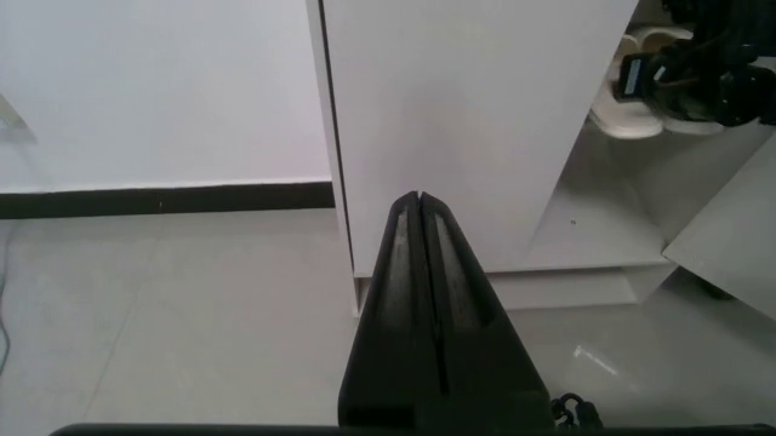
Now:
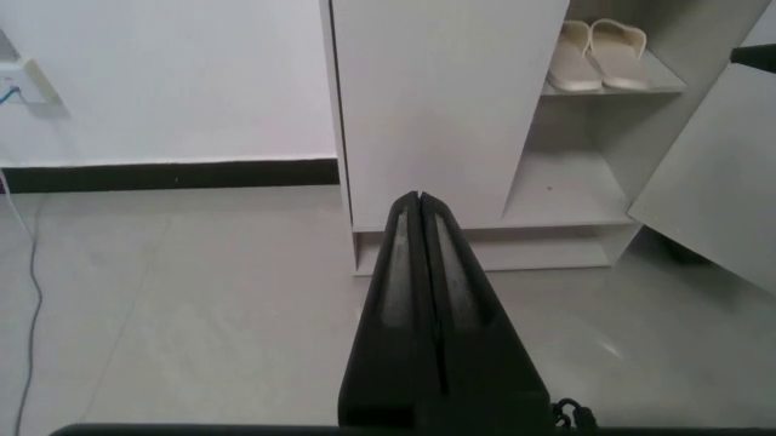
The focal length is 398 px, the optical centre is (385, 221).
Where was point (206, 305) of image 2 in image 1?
[190, 352]
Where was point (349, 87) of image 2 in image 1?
[345, 133]
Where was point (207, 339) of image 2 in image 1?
[191, 394]
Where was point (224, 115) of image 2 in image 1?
[209, 138]
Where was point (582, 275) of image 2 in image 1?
[608, 316]
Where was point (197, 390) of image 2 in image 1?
out of view
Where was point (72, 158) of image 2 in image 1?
[43, 182]
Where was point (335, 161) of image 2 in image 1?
[330, 183]
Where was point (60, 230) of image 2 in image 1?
[31, 262]
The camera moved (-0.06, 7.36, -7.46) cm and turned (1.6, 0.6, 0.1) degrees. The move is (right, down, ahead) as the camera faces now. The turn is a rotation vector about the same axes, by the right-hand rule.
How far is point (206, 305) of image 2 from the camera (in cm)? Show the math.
Same point in image 1: (190, 352)
Lens distortion: small
Corrected for the turn = (190, 352) rotated by (-1.6, -0.6, -0.1) degrees = (183, 366)
Parallax in y = 366 - 305 = 61 px
Pixels from centre = 366 - 221 = 145 px
Depth = (focal length · move down - pixels from centre · move ahead) / parallax = (398 · 7.36 - 145 · (-7.46)) / 61 = (2929.28 - (-1081.7)) / 61 = 4010.98 / 61 = 65.8 cm
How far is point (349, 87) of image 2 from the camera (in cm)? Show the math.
Same point in image 1: (345, 133)
Lens distortion: small
Corrected for the turn = (345, 133) rotated by (-1.6, -0.6, -0.1) degrees = (341, 145)
Parallax in y = 145 - 87 = 58 px
Pixels from centre = 145 - 221 = -76 px
Depth = (focal length · move down - pixels from centre · move ahead) / parallax = (398 · 7.36 - (-76) · (-7.46)) / 58 = (2929.28 - 566.96) / 58 = 2362.32 / 58 = 40.7 cm
